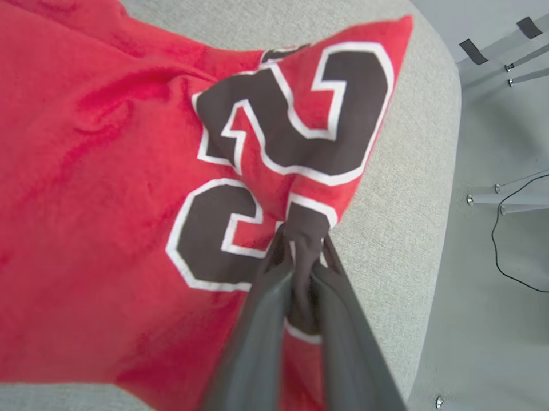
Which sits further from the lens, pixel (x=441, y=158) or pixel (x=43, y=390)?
Pixel (x=441, y=158).
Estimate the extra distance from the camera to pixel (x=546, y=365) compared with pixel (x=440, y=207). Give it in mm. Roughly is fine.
About 680 mm.
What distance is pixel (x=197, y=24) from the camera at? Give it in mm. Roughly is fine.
About 174 mm.
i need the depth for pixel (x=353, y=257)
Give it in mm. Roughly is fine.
About 217 mm.
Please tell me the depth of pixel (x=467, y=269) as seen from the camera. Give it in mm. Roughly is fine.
About 848 mm.
